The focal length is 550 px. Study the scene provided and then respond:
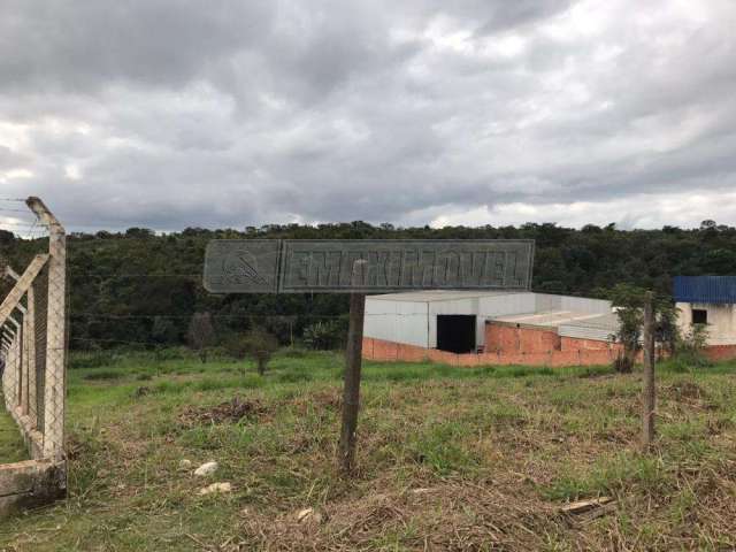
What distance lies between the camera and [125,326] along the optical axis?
1097 inches

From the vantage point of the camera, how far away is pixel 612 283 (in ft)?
111

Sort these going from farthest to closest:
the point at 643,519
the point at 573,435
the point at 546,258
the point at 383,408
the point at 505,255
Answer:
1. the point at 546,258
2. the point at 383,408
3. the point at 573,435
4. the point at 505,255
5. the point at 643,519

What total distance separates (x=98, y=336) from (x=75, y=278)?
9.72 ft

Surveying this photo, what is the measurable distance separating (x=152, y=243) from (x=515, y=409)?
3268cm

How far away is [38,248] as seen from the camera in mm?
4379

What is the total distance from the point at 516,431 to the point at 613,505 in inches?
74.5

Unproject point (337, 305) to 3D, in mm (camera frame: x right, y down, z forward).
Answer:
(-1752, 1686, 31766)

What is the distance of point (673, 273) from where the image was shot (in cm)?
3412

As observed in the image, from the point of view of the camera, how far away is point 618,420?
5.55 meters

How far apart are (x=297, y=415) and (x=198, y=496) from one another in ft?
7.90

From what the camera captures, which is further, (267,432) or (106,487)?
(267,432)

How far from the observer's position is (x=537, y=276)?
3559cm

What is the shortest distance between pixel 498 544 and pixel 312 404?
3947 millimetres

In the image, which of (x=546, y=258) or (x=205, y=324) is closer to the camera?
(x=205, y=324)

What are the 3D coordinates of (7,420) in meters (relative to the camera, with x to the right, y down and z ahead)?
(-4.59, 1.84, 7.04)

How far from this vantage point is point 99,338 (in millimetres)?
26297

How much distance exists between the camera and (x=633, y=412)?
608cm

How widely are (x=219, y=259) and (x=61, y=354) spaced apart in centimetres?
138

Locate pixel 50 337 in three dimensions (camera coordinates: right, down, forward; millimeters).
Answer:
(-2254, 436, 3918)

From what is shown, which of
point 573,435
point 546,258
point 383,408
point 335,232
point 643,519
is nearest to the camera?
point 643,519

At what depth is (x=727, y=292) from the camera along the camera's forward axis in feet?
68.7
